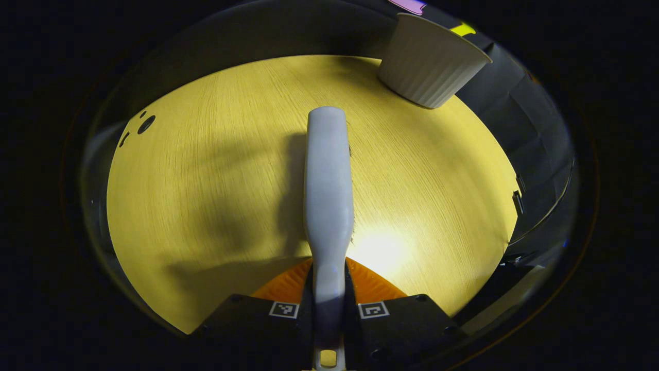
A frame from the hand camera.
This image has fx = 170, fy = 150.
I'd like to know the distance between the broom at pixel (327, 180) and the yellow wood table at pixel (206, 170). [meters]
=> 0.15
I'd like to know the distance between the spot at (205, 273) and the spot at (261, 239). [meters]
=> 0.09
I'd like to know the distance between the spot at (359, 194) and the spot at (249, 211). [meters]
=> 0.12
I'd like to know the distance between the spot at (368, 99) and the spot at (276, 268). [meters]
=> 0.32
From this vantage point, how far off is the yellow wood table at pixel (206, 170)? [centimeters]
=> 15
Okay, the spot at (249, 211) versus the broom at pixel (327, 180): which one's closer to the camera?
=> broom at pixel (327, 180)
